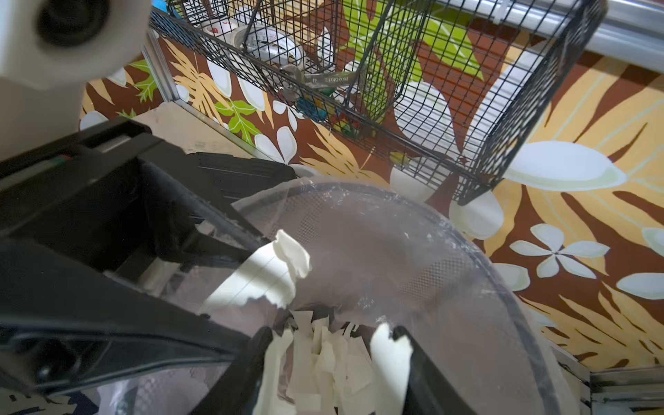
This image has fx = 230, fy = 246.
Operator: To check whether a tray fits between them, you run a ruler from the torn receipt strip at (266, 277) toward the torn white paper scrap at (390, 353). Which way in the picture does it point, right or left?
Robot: Right
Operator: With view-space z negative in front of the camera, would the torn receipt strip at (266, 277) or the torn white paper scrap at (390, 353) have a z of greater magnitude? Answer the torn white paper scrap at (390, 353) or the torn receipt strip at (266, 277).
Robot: The torn receipt strip
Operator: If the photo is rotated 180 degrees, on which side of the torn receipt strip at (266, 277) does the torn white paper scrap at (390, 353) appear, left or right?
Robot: Left
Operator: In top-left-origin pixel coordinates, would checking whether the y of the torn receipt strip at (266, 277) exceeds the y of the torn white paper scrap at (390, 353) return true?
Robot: No
